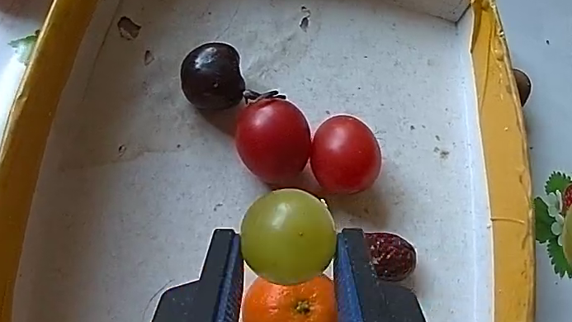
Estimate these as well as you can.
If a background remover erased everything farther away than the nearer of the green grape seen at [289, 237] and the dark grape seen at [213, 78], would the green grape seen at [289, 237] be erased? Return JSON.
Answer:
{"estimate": "no"}
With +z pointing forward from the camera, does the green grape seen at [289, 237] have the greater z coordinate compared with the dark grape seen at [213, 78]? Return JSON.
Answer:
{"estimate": "no"}
